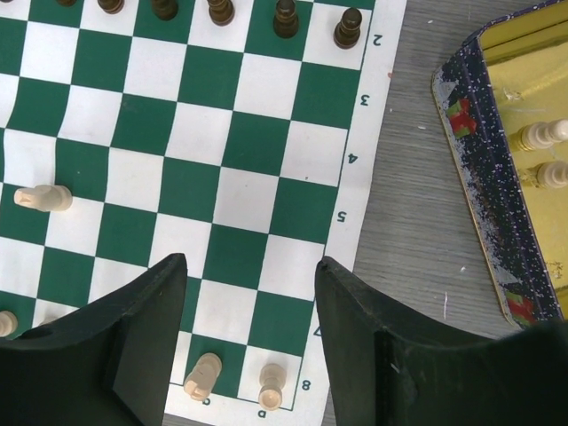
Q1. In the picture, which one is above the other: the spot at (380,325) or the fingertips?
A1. The fingertips

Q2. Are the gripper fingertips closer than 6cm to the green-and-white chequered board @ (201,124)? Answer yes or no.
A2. No

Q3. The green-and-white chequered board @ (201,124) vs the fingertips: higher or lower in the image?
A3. Higher

